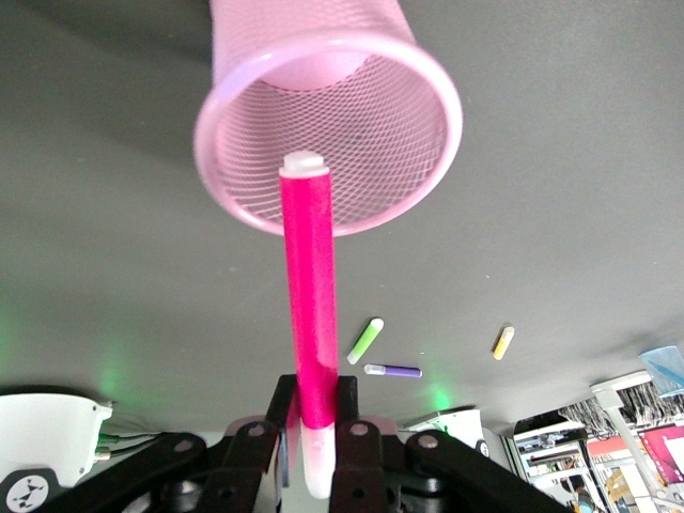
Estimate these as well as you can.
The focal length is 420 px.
(1) Let me know the depth of the shaft located at (309,289). Give it in cm. Reply in plain English.
Solution: The shaft located at (309,289) sits 13.1 cm from the camera.
(2) Estimate the camera's range to the cup located at (421,149). Give it in cm. Reply in plain English.
Solution: Measured from the camera, the cup located at (421,149) is 16.3 cm away.
(3) Find the depth of pixel (134,22). Give it in cm. Reply in plain English.
Solution: From the lens, pixel (134,22) is about 18.1 cm away.
